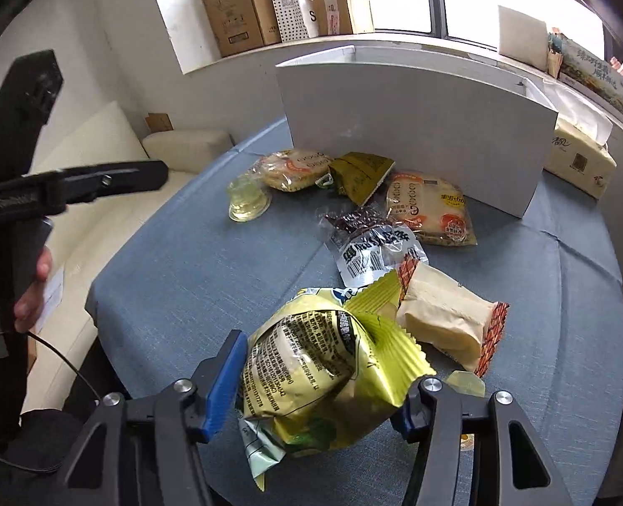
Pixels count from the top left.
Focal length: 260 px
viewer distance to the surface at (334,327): 0.087 m
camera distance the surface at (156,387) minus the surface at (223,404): 0.078 m
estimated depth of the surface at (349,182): 0.222 m
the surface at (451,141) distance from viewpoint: 0.193 m
